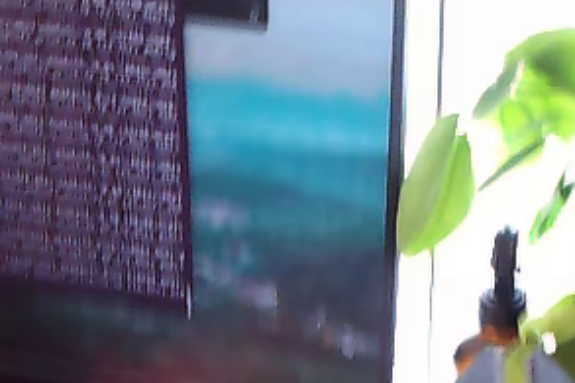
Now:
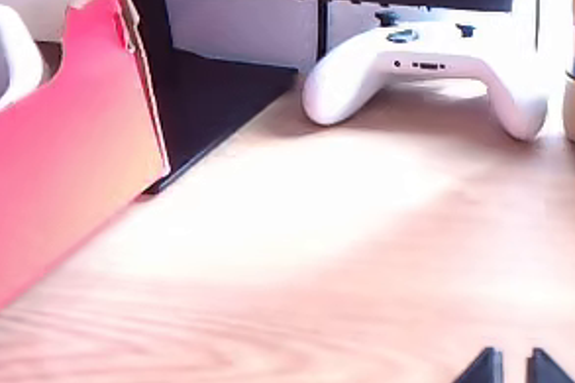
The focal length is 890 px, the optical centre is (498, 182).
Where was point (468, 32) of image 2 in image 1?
hidden
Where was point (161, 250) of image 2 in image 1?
out of view
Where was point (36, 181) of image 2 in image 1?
out of view
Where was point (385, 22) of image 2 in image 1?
hidden
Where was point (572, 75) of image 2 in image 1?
out of view
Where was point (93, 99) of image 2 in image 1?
out of view
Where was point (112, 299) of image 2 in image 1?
out of view
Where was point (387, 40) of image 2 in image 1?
out of view
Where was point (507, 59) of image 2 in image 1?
out of view
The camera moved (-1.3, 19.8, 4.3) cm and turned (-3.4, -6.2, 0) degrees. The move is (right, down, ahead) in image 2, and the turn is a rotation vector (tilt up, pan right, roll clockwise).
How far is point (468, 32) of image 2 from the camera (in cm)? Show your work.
Same point in image 1: hidden, so can't triangulate
Estimated depth ≈ 58.9 cm
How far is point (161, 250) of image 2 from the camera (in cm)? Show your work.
Same point in image 1: out of view, so can't triangulate
Estimated depth ≈ 44.5 cm
